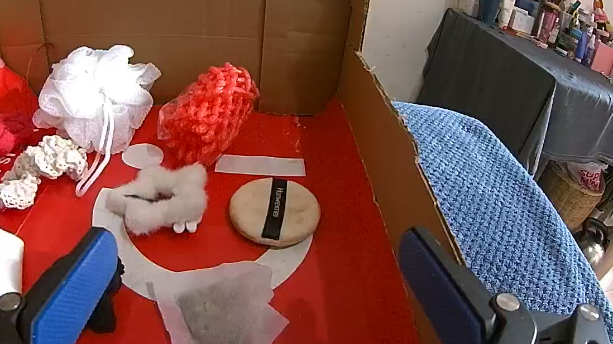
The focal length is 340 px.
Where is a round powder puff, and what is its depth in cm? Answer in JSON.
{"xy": [274, 211], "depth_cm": 19.3}
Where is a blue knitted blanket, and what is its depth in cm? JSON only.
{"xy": [495, 191], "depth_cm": 23.2}
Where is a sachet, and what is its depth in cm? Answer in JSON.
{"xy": [222, 319], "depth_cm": 13.2}
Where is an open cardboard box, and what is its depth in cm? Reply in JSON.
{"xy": [200, 7], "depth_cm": 25.9}
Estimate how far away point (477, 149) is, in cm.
29.1
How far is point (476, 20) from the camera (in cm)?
92.6
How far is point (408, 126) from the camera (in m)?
0.319
